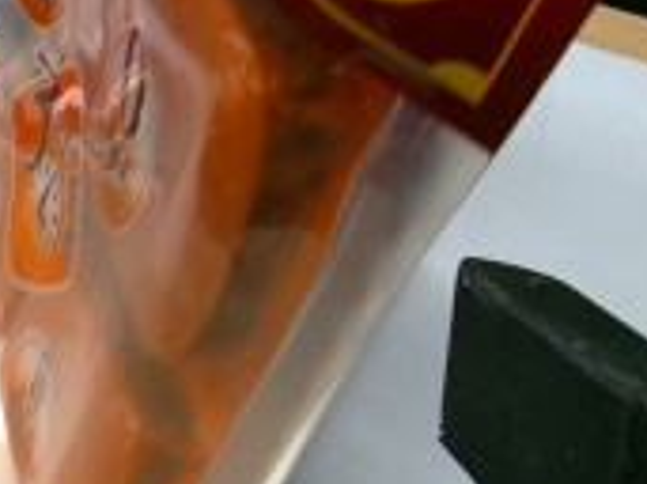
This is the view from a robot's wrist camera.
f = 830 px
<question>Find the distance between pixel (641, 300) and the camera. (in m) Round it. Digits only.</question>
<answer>0.31</answer>
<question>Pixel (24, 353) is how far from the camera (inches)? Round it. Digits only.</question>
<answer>7</answer>
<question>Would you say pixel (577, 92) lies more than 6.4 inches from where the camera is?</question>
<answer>Yep</answer>
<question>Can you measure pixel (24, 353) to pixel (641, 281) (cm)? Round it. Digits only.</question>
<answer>22</answer>
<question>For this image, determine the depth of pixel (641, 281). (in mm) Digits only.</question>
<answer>316</answer>
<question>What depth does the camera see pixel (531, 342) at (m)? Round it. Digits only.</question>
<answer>0.09</answer>
